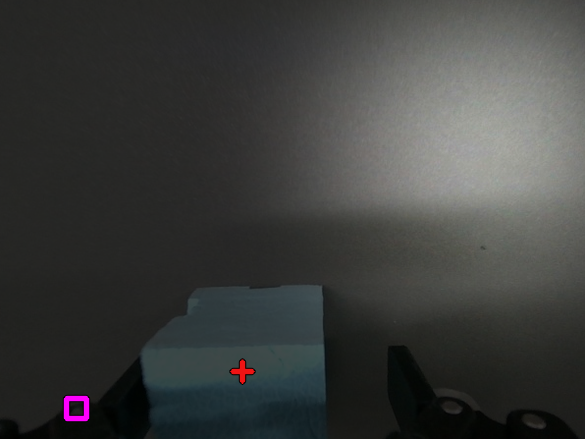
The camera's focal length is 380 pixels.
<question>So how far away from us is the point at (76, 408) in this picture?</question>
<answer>4.2 inches</answer>
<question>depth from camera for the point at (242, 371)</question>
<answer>4.4 inches</answer>
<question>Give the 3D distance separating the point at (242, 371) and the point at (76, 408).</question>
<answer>1.9 inches</answer>
